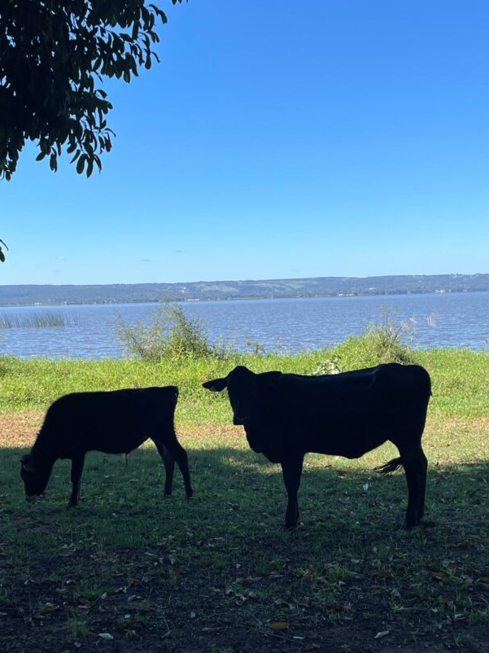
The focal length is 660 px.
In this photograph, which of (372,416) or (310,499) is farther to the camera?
(310,499)

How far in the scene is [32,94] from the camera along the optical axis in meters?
5.61

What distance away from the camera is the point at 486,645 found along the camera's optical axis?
464 centimetres

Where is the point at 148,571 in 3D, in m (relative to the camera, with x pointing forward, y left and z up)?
(6.10, 0.90, -2.28)

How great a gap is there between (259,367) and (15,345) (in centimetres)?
2959

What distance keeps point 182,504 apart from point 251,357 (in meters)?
15.9

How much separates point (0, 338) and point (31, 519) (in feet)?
60.0

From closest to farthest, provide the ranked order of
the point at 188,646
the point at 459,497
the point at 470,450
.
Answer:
the point at 188,646
the point at 459,497
the point at 470,450

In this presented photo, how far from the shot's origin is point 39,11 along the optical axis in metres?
5.55

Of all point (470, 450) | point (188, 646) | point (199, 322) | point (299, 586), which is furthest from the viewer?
point (199, 322)

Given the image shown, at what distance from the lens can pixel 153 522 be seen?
7.58 meters

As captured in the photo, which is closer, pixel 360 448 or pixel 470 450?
pixel 360 448

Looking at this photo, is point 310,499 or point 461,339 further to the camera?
point 461,339

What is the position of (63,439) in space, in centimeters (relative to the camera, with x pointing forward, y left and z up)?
(808, 223, -139)

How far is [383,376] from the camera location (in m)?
7.20

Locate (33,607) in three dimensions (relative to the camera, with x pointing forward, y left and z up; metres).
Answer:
(5.25, 1.71, -2.28)

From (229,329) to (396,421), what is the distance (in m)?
60.9

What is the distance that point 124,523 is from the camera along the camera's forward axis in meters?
7.53

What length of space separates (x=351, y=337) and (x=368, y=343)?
1948mm

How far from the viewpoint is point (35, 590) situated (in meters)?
5.62

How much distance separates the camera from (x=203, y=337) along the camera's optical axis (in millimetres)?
24590

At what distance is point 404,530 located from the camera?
7160 mm

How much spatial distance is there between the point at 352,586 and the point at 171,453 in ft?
11.8
